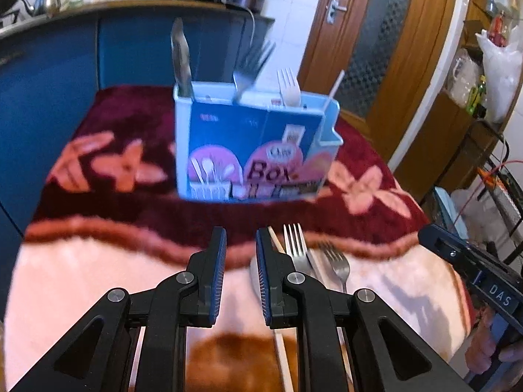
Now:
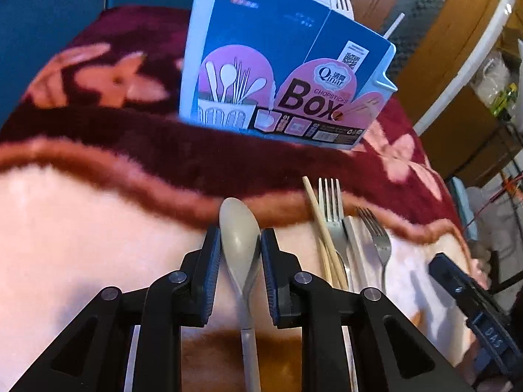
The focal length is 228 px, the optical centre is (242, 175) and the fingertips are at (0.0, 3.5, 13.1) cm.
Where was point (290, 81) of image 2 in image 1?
[250, 162]
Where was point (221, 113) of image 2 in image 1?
[208, 190]
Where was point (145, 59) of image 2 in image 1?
[145, 146]
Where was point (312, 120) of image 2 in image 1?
[274, 184]
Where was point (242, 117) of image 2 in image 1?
[223, 191]
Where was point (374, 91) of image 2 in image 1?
[318, 152]
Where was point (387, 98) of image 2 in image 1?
[334, 151]
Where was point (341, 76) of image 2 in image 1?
[288, 150]
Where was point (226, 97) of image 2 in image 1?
[209, 180]
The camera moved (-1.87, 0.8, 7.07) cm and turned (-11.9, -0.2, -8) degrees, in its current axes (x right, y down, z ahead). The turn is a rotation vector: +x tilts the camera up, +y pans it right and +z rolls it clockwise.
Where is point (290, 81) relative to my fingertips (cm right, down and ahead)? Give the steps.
Match in image 1: (250, 162)
Lens distortion: too large to triangulate
Estimated depth: about 14.3 cm
Right of the camera: about 3.2 cm
Down from the camera: about -6.4 cm
From the fingertips = (right, down, depth) - fingertips = (3.2, -6.4, 14.3) - (0.0, 3.5, 13.1) = (3.2, -9.9, 1.2) cm
Between the fingers? no
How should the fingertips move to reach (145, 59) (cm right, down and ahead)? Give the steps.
Match in image 1: (145, 146)
Lens distortion: too large to triangulate
Estimated depth: about 20.8 cm
Right of the camera: about -10.6 cm
Down from the camera: about -12.7 cm
From the fingertips = (right, down, depth) - fingertips = (-10.6, -12.7, 20.8) - (0.0, 3.5, 13.1) = (-10.6, -16.2, 7.7) cm
Between the fingers? no
